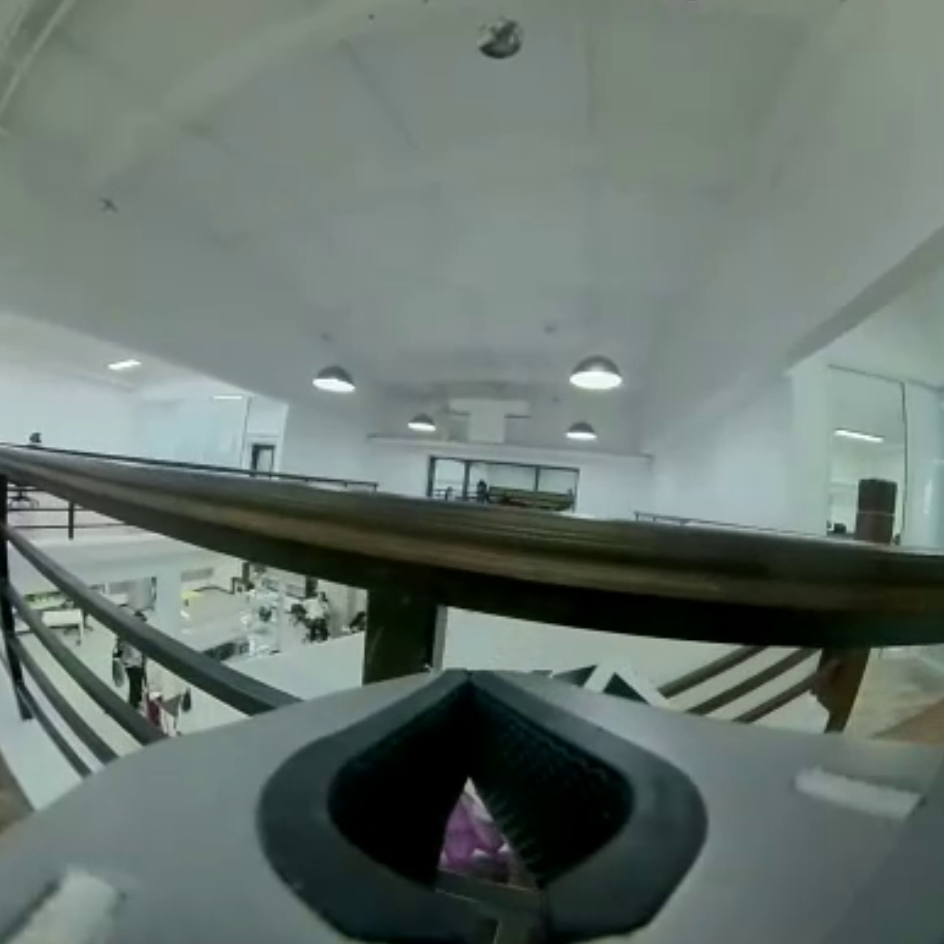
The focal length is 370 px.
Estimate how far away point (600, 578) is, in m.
0.23
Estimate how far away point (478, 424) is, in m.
6.42
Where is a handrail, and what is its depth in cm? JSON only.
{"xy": [651, 573], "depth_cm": 21.9}
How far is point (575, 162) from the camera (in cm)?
222.6
